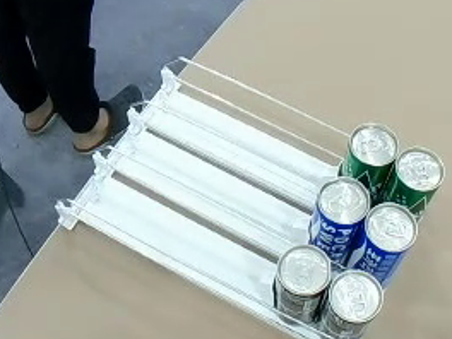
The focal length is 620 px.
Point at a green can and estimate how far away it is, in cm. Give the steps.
Position in the image: (420, 170)
Edge pixels: (394, 169), (435, 190)
Span in the image = √((435 − 394)² + (190 − 169)²) = 46 px
Real span ≈ 4.7 cm
Depth = focal length × real span / span in the image = 620 × 4.7 / 46 = 63.3 cm
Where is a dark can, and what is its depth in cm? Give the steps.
Position in the image: (389, 228)
Edge pixels: (362, 230), (405, 251)
Span in the image = √((405 − 362)² + (251 − 230)²) = 48 px
Real span ≈ 4.6 cm
Depth = focal length × real span / span in the image = 620 × 4.6 / 48 = 59.4 cm
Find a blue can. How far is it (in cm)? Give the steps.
Position in the image: (339, 211)
Edge pixels: (313, 209), (359, 228)
Span in the image = √((359 − 313)² + (228 − 209)²) = 50 px
Real span ≈ 4.8 cm
Depth = focal length × real span / span in the image = 620 × 4.8 / 50 = 59.5 cm
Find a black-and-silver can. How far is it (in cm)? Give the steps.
Position in the image: (355, 298)
Edge pixels: (329, 291), (370, 319)
Span in the image = √((370 − 329)² + (319 − 291)²) = 50 px
Real span ≈ 4.7 cm
Depth = focal length × real span / span in the image = 620 × 4.7 / 50 = 58.3 cm
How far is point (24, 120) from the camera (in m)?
1.76
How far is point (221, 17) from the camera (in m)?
2.05
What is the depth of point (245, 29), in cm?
85.3
